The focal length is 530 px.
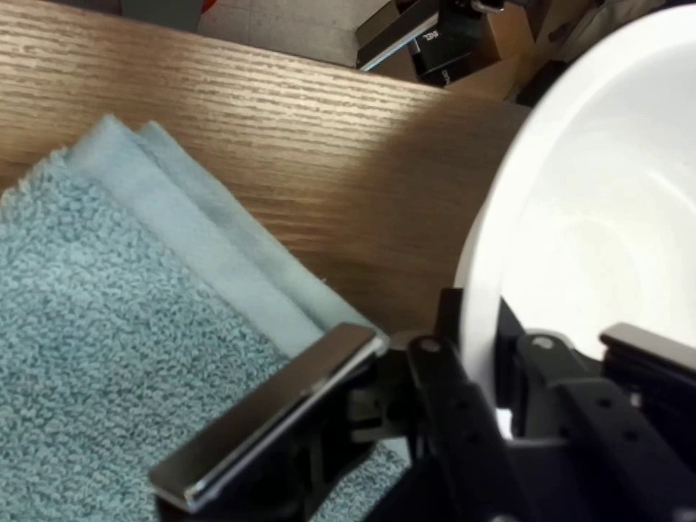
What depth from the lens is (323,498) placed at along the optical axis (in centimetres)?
10.0

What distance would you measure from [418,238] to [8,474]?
0.145 meters

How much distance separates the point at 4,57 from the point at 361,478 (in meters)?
0.148

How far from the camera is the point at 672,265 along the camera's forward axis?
0.702 feet

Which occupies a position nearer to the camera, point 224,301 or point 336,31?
point 224,301

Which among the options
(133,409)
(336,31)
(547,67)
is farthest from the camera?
(336,31)

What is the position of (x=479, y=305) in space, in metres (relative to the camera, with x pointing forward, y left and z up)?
(0.134, -0.034, -0.011)

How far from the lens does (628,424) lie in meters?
0.089

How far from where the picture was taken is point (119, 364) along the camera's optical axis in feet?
0.506

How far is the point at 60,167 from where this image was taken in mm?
143

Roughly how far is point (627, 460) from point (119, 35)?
169 millimetres

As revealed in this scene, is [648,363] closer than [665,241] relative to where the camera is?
Yes

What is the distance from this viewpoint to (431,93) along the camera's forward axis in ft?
0.647

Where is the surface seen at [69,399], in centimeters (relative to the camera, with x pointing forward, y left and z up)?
(15.2, 7.6, -3.8)

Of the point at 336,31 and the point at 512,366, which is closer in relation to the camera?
the point at 512,366

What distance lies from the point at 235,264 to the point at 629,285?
0.525ft

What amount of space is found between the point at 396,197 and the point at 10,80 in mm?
122

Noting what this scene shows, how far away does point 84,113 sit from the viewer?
162mm

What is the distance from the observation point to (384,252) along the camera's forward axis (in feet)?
0.647

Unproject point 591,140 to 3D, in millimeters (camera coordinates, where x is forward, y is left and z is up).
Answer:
(186, -87, 43)

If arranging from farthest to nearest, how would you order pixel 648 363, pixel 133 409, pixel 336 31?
pixel 336 31 → pixel 133 409 → pixel 648 363

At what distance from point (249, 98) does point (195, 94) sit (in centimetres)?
1.7

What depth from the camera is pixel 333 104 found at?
0.608ft
